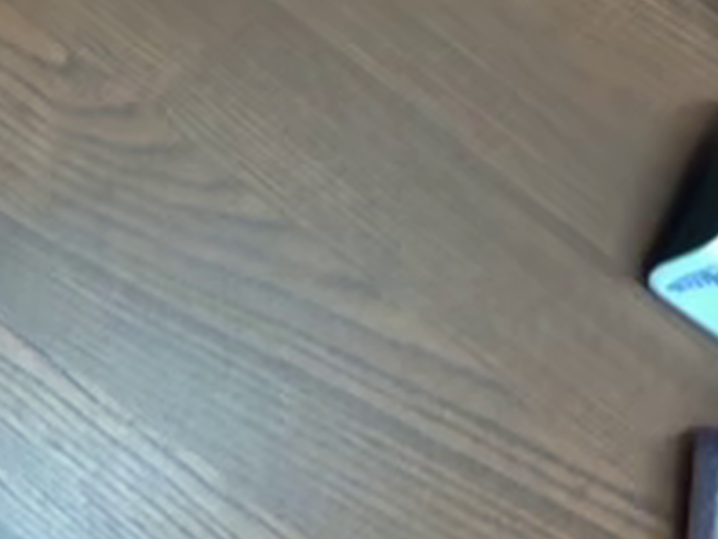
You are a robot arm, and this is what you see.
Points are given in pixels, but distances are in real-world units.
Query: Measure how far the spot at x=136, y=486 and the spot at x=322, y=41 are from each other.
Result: 23.8 cm
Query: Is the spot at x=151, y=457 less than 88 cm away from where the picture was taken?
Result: Yep
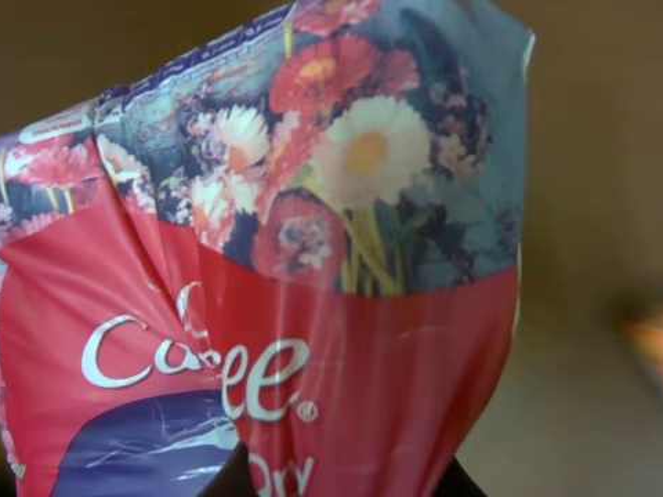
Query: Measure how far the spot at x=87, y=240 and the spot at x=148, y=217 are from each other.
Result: 1.7 cm
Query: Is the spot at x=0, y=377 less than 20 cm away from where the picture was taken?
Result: Yep
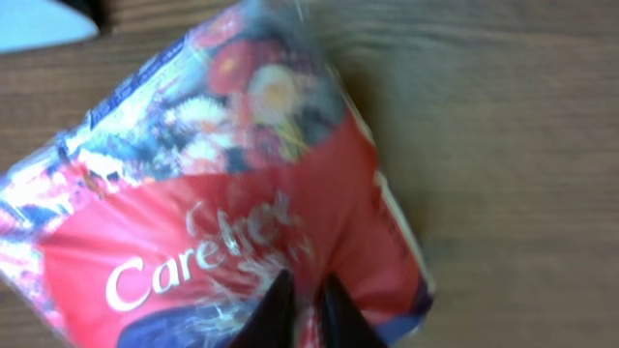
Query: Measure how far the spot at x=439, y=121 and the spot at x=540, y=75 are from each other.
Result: 4.1 cm
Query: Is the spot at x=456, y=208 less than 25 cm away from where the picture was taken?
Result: Yep
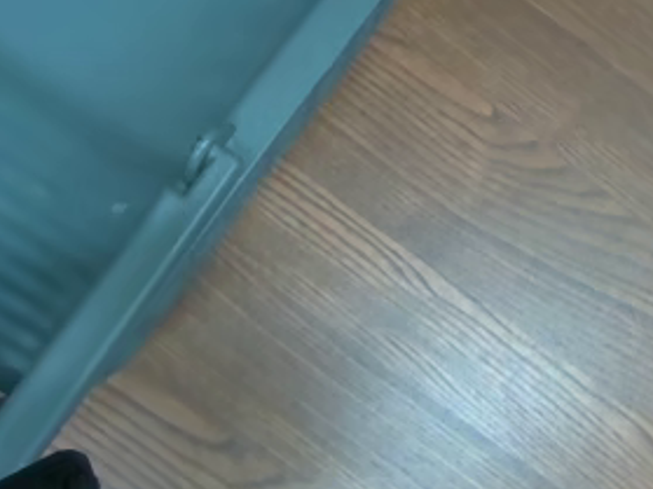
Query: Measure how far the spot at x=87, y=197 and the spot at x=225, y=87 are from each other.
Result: 11.0 cm
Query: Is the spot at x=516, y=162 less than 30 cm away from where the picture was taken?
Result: Nope
